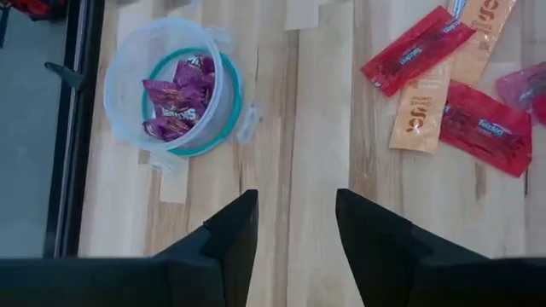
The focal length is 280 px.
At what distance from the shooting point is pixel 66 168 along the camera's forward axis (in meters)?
0.436

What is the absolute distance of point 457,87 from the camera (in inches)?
12.29

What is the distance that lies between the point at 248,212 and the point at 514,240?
338 millimetres

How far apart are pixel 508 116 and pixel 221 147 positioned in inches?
13.44

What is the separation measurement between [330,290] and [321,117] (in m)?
0.214

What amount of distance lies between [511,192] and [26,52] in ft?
7.521

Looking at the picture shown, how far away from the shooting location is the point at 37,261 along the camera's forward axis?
34 millimetres

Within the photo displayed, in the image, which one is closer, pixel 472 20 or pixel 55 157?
pixel 472 20

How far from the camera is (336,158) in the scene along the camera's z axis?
34.1 cm

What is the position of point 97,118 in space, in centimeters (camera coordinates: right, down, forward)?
(-29.2, -6.1, 45.1)

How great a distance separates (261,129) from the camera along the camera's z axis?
0.370 metres

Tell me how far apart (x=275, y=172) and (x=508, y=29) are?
12.26 inches

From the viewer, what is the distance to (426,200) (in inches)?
12.34

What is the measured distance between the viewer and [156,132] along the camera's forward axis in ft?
1.110

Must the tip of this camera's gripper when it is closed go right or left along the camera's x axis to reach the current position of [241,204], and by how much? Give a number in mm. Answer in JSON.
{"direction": "left", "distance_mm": 21}

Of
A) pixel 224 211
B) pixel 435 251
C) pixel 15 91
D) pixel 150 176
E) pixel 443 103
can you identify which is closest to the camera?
pixel 435 251

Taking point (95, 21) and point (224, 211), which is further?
point (95, 21)

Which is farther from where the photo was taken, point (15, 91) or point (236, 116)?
point (15, 91)

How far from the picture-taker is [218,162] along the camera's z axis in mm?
383

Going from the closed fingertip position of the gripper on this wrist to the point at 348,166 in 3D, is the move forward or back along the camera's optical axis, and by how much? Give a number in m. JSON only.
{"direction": "forward", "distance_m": 0.227}

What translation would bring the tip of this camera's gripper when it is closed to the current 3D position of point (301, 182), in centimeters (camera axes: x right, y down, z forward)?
(2.3, 1.5, 24.2)

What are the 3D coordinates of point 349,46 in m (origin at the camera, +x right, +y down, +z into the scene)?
(0.094, -0.138, 0.349)

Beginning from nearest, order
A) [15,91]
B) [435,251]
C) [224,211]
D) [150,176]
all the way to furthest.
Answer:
[435,251], [224,211], [150,176], [15,91]

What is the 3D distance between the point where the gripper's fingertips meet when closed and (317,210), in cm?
24.4

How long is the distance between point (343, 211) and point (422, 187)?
262 mm

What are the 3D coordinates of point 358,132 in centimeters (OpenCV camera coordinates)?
(10.2, -2.8, 33.7)

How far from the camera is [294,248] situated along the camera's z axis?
35.1cm
